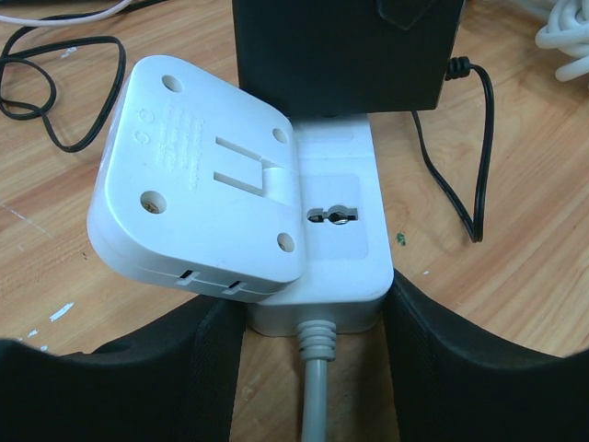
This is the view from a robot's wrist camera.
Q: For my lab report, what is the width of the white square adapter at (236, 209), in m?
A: ~0.083 meters
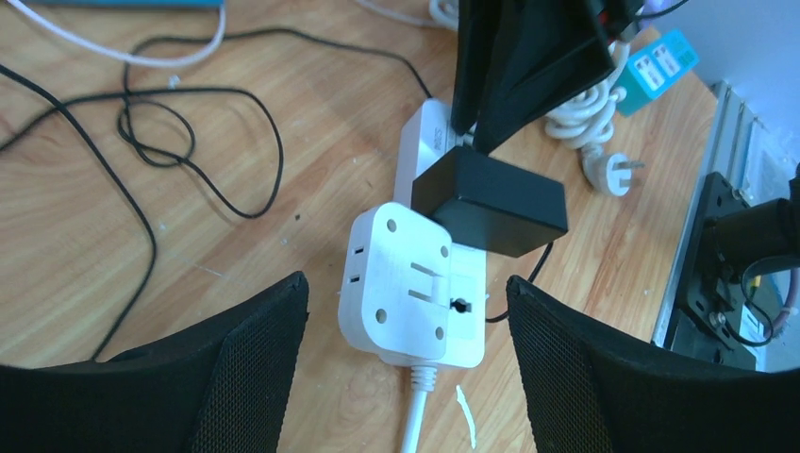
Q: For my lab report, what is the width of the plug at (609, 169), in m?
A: ~0.043 meters
